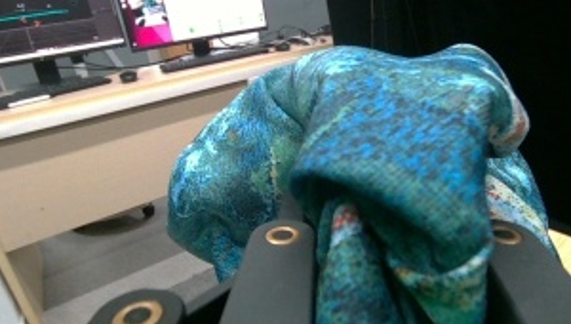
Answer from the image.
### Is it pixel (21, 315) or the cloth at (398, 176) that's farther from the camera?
pixel (21, 315)

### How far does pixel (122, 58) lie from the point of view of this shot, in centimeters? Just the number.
187.5

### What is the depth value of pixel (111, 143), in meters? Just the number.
1.382

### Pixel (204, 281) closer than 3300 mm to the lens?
yes

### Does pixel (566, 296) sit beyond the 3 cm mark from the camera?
yes

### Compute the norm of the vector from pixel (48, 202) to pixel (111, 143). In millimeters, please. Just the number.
256

